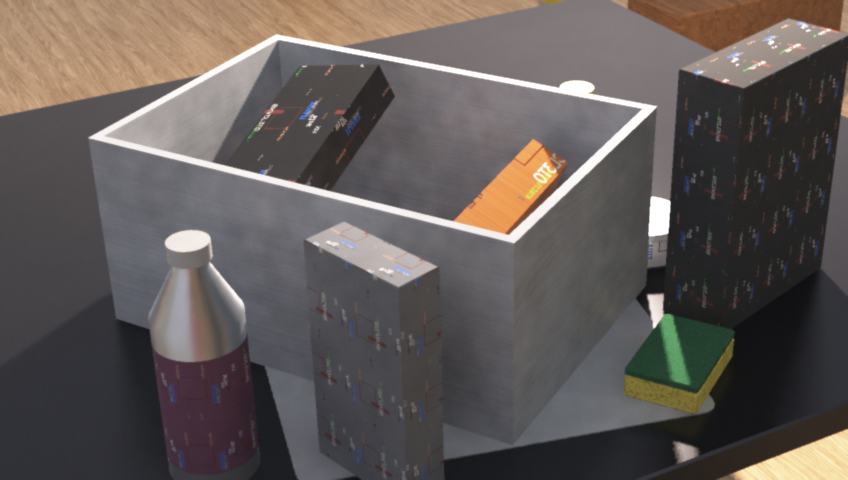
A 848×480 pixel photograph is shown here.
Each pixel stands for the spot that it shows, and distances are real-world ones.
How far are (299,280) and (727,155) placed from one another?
1.127 ft

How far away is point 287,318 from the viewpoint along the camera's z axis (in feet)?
3.558

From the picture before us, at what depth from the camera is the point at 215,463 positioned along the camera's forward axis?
97.4 cm

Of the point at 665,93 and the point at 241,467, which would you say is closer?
the point at 241,467

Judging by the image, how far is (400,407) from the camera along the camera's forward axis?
92.1 cm

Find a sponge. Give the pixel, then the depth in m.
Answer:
(679,363), 1.065 m

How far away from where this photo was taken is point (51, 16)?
3983 mm

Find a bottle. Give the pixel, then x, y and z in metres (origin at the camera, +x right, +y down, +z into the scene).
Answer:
(203, 367), at (-0.148, 0.086, 0.935)

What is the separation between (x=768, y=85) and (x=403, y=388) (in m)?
0.383

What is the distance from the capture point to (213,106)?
123.2cm

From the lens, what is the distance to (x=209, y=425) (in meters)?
0.958

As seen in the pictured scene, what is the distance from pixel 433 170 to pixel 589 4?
686mm

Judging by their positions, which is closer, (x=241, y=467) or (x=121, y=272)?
(x=241, y=467)

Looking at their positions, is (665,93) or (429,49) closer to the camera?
(665,93)

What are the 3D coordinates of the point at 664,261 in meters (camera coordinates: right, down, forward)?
(0.214, 0.019, 1.236)

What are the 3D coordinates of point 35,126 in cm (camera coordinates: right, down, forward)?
(-43.6, -12.7, 155.9)

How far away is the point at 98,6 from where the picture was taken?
4.050m

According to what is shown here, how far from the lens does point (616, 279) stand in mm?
1145

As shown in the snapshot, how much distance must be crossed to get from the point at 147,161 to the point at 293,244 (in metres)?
0.141
